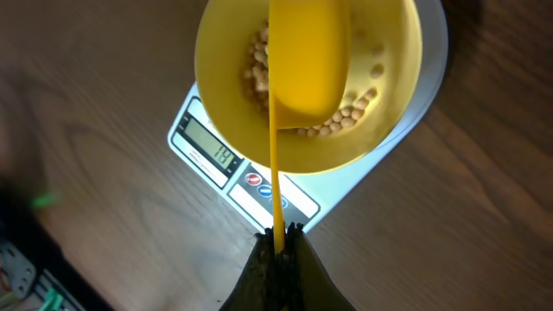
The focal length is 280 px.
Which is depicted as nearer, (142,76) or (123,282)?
(142,76)

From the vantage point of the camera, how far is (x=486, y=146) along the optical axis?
0.643 ft

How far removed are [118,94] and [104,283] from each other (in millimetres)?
241

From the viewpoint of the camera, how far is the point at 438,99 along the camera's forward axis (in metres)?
0.199

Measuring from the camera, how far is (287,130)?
191mm

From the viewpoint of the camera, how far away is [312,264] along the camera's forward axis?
0.069 m

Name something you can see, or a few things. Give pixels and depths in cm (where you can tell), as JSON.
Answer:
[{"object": "yellow scoop", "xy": [308, 60]}, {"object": "pale-yellow bowl", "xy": [216, 86], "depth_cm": 17.3}]

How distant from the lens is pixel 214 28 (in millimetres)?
162

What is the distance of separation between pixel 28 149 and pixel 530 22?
0.506 meters

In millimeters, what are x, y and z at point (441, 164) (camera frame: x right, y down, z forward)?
(125, 8, 207)

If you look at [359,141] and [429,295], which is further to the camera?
[429,295]

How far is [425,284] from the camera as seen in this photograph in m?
0.228

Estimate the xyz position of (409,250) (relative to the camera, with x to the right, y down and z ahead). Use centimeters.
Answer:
(11.0, 7.9, 22.7)

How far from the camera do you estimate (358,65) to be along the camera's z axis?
17.1 centimetres

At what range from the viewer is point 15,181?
1.205ft

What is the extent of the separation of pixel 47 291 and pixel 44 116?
0.223 metres

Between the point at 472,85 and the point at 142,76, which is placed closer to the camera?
the point at 472,85

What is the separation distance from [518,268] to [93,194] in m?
0.412
